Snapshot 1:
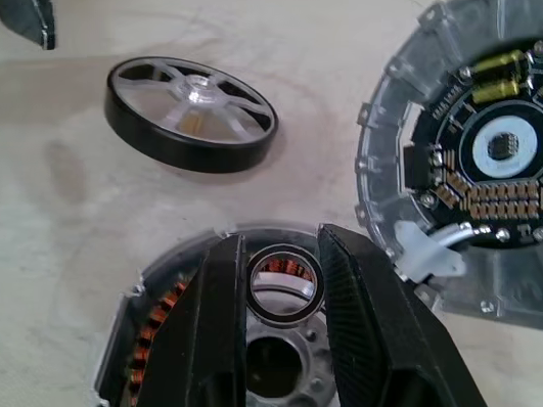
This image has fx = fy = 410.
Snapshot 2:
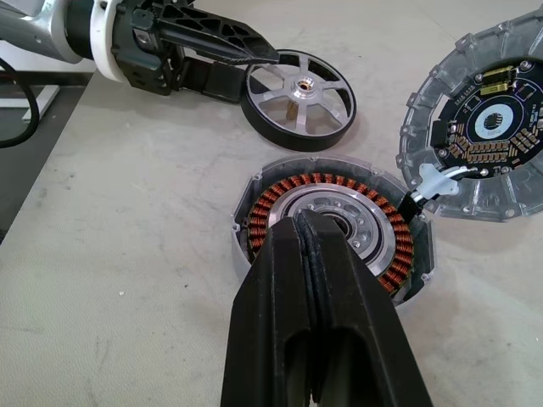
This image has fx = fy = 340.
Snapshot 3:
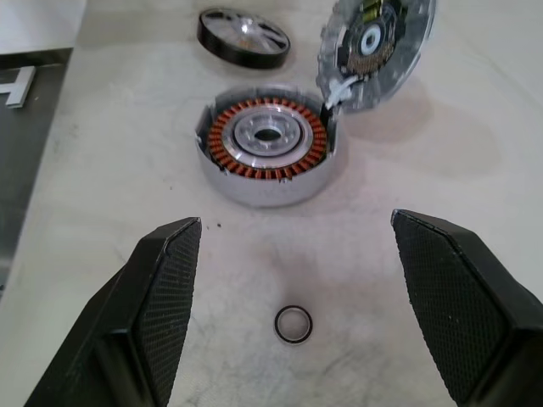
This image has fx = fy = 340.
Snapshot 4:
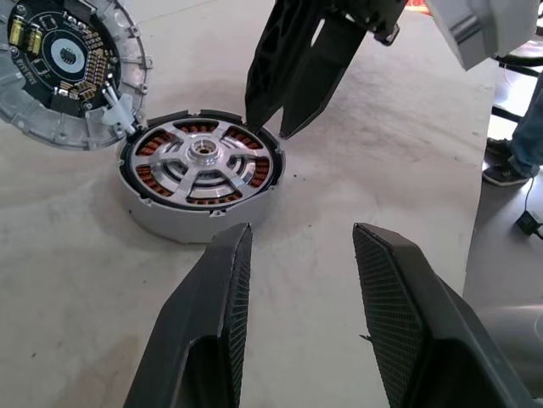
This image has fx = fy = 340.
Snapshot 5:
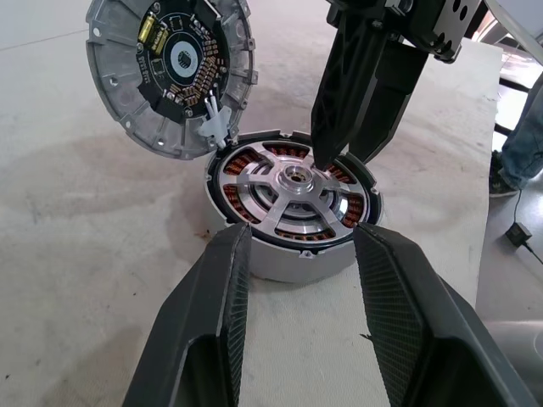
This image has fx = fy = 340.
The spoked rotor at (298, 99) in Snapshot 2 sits 9.6 inches from the camera.
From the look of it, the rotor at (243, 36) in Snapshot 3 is 11.3 inches from the camera.
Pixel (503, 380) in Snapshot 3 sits 2.3 inches from the camera.
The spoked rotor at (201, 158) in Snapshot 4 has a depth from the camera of 7.0 inches.
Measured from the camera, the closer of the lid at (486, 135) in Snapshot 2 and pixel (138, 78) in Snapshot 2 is the lid at (486, 135) in Snapshot 2.
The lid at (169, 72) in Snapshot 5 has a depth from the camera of 6.4 inches.
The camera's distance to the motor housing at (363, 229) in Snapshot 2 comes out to 5.9 inches.
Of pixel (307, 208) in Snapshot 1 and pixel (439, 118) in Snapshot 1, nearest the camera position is pixel (439, 118) in Snapshot 1.
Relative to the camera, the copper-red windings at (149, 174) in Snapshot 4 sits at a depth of 6.9 inches.
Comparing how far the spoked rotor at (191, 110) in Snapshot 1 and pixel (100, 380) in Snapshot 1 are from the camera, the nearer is pixel (100, 380) in Snapshot 1.
